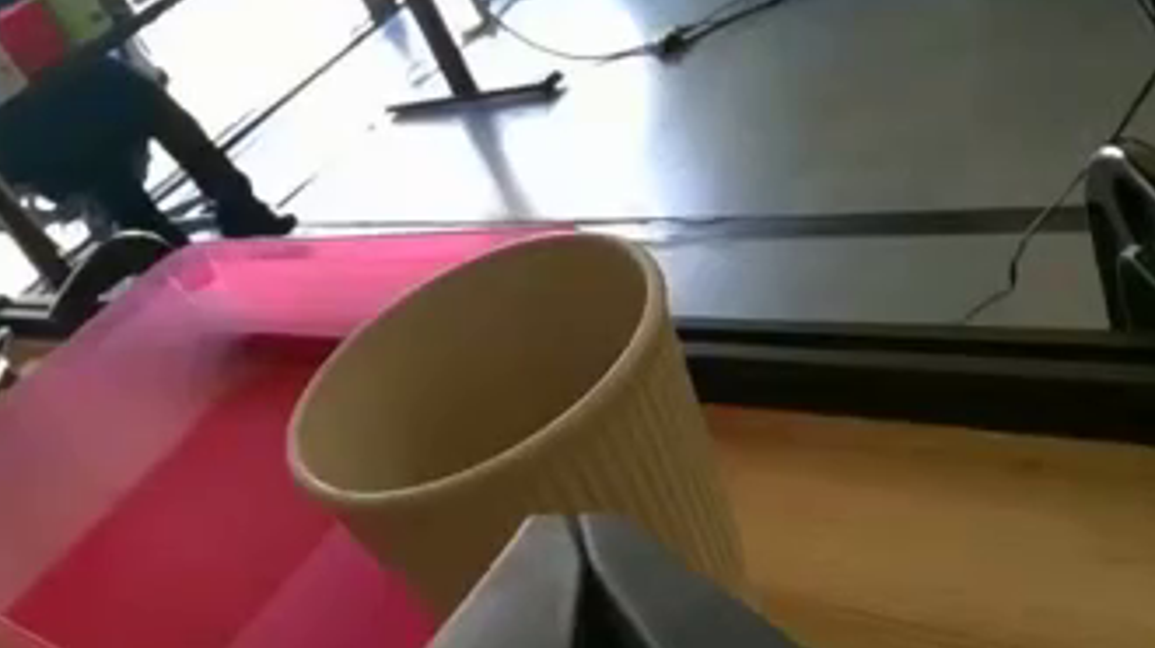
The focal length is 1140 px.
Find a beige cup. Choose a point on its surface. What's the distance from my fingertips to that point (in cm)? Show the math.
Where the fingertips would meet: at (595, 556), depth: about 10.9 cm
Beige cup: at (498, 411), depth: about 26.9 cm
Ahead = object depth - fingertip depth = 26.9 - 10.9 = 16.0 cm
Right of the fingertips: about -0.7 cm
Down from the fingertips: about -0.7 cm
Total distance = sqrt(ahead^2 + right^2 + down^2) = sqrt(16.0^2 + (-0.7)^2 + (-0.7)^2) = 16.0 cm
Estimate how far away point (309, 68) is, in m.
4.095
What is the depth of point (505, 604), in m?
0.083
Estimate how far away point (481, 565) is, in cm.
20.6
